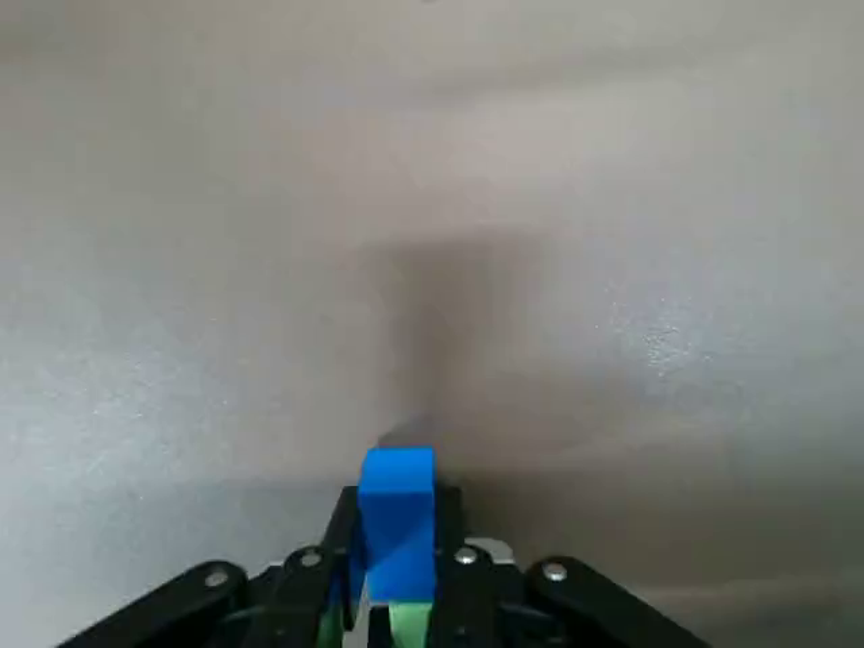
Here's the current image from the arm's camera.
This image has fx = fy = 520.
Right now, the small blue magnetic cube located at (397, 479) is 1 in from the gripper tips.
